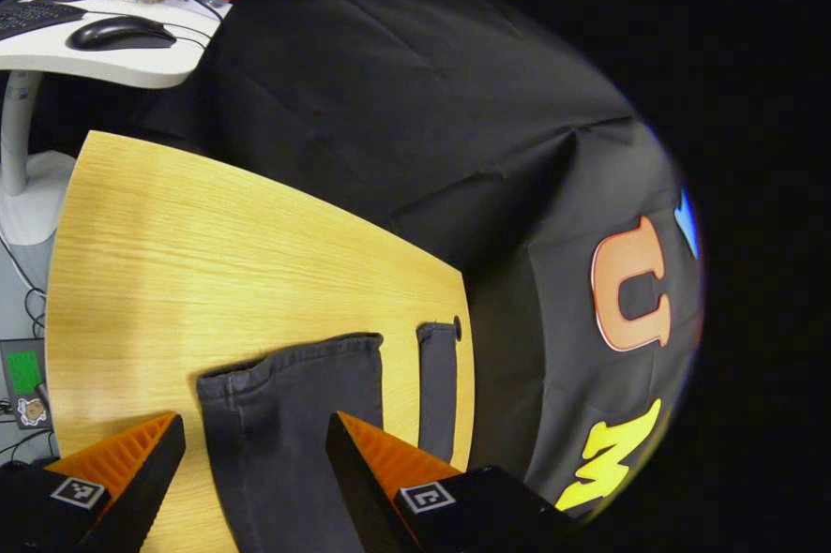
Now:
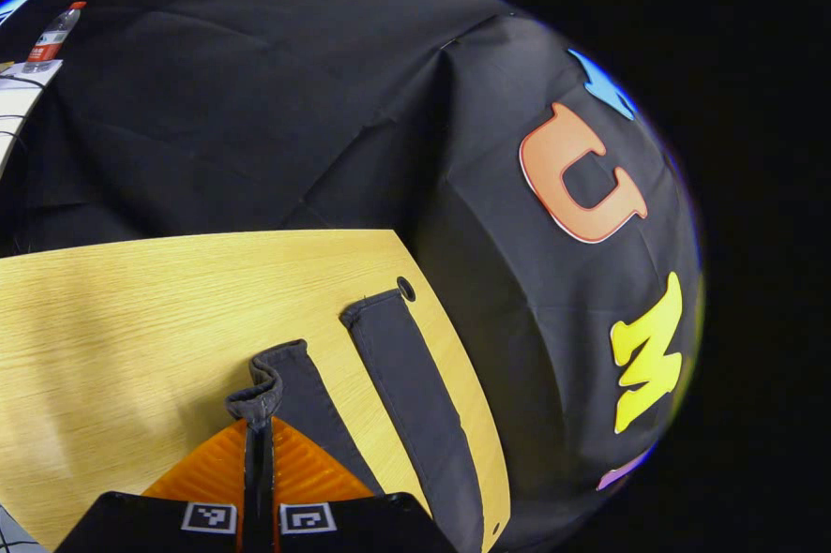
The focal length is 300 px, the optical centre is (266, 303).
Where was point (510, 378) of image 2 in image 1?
[501, 438]
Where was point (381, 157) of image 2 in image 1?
[476, 205]
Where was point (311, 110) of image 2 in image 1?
[439, 139]
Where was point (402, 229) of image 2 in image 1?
[468, 276]
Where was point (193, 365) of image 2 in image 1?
[321, 327]
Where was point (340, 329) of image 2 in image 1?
[413, 340]
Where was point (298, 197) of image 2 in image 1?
[389, 211]
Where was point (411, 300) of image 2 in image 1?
[458, 339]
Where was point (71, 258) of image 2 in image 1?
[249, 183]
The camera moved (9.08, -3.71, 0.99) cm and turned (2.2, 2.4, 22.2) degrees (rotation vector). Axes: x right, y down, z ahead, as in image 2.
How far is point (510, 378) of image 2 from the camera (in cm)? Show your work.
Match in image 1: (501, 438)
Lens distortion: too large to triangulate
Estimated depth ≈ 45.9 cm
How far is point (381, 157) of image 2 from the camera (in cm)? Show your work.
Match in image 1: (476, 205)
Lens distortion: too large to triangulate
Estimated depth ≈ 62.0 cm
